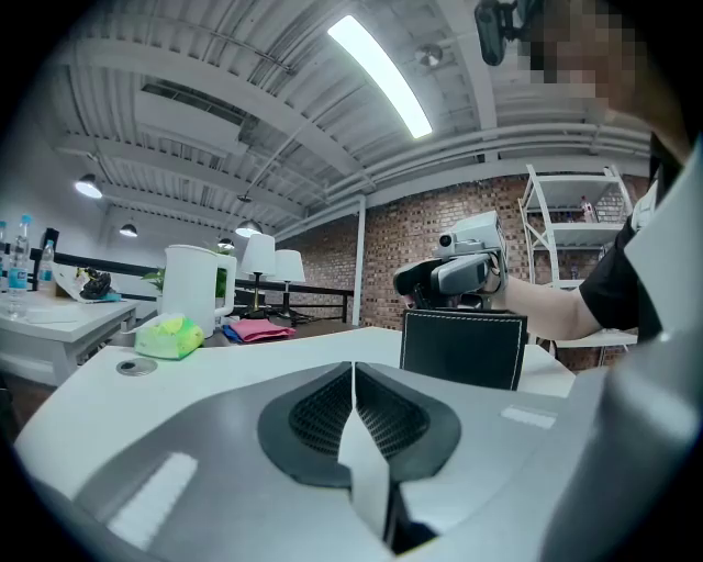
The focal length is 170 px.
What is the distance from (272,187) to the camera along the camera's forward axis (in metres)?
3.058

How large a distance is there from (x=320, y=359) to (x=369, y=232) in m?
2.617

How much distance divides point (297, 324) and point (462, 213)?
2.408m

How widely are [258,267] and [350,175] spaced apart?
8.041ft

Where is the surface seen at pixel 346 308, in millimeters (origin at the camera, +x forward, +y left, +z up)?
(2568, 81, -455)

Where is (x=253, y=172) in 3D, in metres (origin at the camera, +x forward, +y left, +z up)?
(2.548, 1.865, 2.038)

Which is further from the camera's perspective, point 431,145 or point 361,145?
point 361,145

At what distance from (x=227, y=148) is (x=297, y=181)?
57.09 inches

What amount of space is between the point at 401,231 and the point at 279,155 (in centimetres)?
231.6

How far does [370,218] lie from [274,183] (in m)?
2.133

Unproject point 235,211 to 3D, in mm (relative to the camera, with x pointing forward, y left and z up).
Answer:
(3910, 3259, 1939)

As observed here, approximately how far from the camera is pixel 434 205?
2157 mm

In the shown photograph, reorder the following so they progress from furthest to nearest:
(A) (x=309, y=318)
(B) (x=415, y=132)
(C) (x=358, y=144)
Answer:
(C) (x=358, y=144) → (B) (x=415, y=132) → (A) (x=309, y=318)

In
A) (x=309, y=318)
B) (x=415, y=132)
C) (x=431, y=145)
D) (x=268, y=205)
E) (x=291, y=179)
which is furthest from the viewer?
(x=268, y=205)

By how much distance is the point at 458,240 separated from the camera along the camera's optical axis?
8.26 inches

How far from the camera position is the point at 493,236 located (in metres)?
0.168

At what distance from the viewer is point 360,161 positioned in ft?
7.713

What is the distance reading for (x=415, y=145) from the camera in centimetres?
188.4

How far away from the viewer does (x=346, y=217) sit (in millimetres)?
3067

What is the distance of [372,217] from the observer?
107.26 inches

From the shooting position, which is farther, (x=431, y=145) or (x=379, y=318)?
(x=379, y=318)

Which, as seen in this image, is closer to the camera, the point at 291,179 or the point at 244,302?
the point at 244,302

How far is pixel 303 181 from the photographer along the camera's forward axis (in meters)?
2.879
